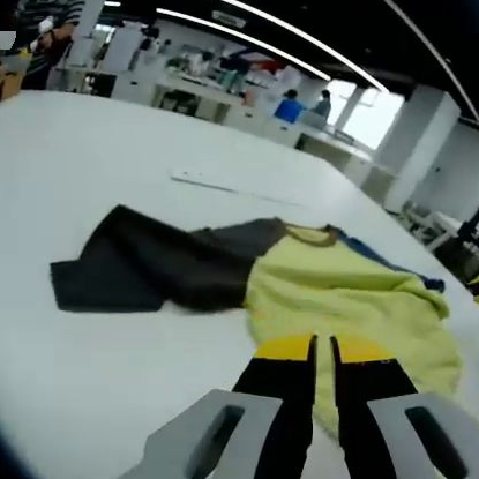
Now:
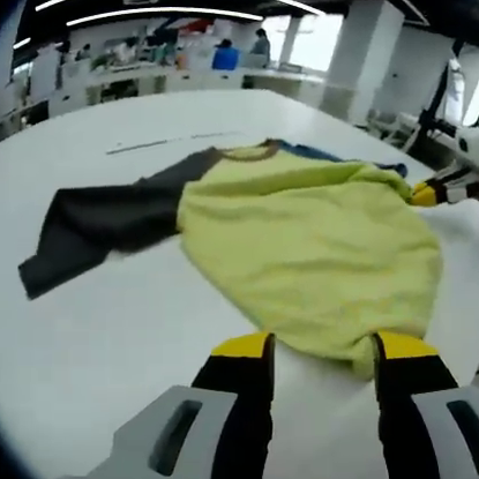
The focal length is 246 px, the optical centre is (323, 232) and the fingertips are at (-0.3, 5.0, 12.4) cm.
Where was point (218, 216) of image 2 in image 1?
[282, 301]
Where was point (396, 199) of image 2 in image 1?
[435, 319]
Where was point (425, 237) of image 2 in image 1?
[451, 357]
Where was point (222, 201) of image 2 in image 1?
[286, 286]
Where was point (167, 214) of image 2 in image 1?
[237, 287]
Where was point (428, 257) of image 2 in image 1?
[450, 375]
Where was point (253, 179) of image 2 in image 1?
[315, 270]
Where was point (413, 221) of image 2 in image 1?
[445, 341]
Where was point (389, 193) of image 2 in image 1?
[431, 313]
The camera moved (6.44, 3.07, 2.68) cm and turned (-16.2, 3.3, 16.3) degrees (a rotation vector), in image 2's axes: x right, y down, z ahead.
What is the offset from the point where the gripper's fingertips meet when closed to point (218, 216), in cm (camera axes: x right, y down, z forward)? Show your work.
Same point in image 1: (282, 301)
Lens distortion: too large to triangulate
Depth by eye ~ 24.3 cm
Right of the camera ~ -11.0 cm
Down from the camera ~ -1.7 cm
From the fingertips = (right, down, depth) - fingertips = (-11.0, -1.7, 24.3) - (-0.3, 5.0, 12.4) = (-10.7, -6.7, 11.9) cm
Between the fingers? no
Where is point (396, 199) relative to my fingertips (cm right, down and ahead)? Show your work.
Same point in image 1: (435, 319)
Lens distortion: too large to triangulate
Depth by eye ~ 33.1 cm
Right of the camera ~ 10.2 cm
Down from the camera ~ -4.6 cm
From the fingertips = (right, down, depth) - fingertips = (10.2, -4.6, 33.1) - (-0.3, 5.0, 12.4) = (10.5, -9.6, 20.7) cm
Between the fingers? no
